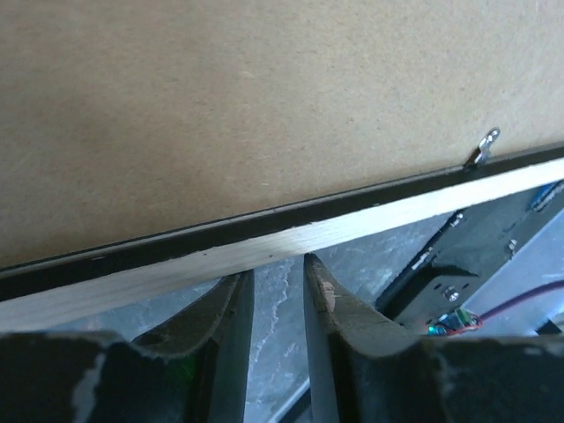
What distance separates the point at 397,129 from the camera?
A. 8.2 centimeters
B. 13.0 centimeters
B
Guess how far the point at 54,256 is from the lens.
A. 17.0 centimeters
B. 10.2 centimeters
B
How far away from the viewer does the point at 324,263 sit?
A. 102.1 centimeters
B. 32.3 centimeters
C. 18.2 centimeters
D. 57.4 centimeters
C
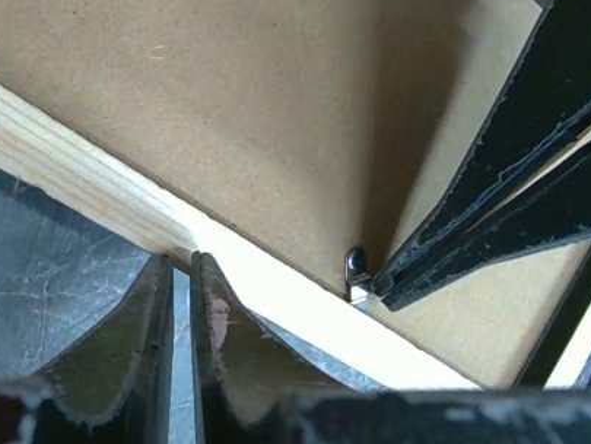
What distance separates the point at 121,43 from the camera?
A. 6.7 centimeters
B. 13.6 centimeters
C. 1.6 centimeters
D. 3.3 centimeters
B
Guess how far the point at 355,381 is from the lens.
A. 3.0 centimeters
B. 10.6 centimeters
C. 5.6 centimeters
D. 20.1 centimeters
D
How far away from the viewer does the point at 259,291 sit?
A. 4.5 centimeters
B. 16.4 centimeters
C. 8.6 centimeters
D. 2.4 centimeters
B
